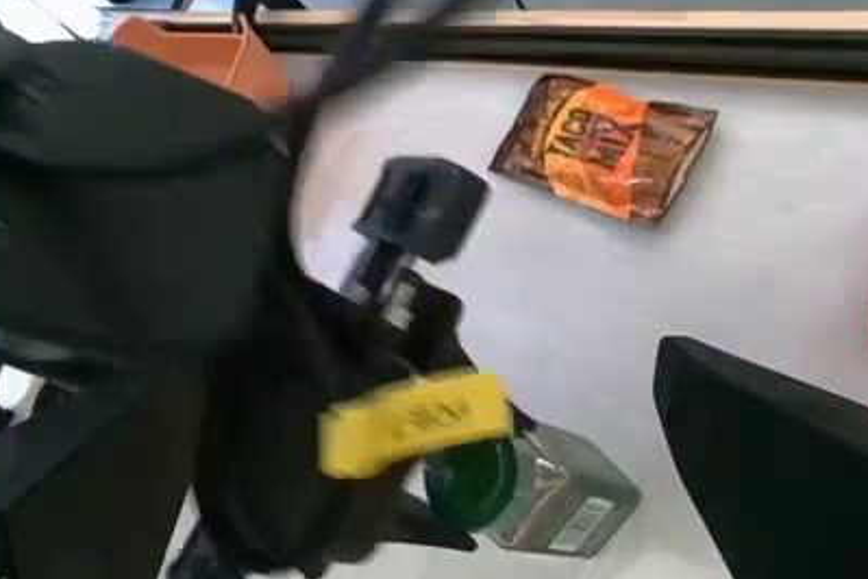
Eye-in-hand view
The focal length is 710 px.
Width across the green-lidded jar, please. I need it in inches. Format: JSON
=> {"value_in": 2}
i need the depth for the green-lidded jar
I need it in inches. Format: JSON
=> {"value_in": 11}
